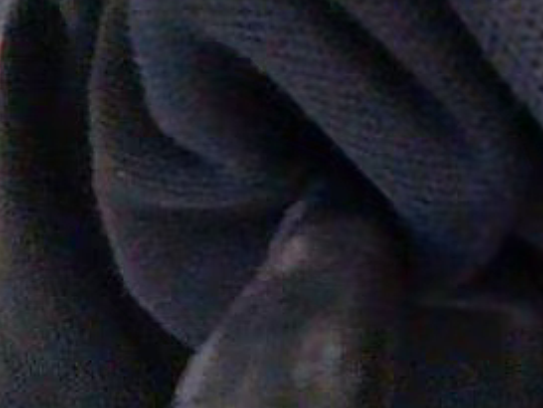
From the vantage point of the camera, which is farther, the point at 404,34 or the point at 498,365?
the point at 498,365

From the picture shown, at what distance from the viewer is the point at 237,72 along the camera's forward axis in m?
0.077

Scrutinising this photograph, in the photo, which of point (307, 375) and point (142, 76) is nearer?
point (307, 375)

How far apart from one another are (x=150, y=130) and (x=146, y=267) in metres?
0.019

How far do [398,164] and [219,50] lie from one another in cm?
1.9

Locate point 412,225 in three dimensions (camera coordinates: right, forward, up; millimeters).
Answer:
(14, 79, -2)

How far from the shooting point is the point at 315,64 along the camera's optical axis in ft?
0.222

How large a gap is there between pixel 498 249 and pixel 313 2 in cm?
3.6

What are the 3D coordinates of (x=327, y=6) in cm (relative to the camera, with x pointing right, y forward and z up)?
(0.5, 6.7, 1.7)

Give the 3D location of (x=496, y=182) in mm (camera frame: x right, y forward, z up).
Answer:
(21, 73, 2)

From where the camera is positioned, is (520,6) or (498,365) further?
(498,365)

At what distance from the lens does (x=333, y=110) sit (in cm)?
6.9

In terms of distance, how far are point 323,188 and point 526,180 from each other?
0.075 feet

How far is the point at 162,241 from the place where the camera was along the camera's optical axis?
0.100 m

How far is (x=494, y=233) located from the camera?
7.7 centimetres

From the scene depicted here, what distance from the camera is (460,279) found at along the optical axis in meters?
0.088

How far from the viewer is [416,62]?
0.064 meters

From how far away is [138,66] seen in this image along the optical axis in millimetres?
89

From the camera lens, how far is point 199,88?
7.9 cm
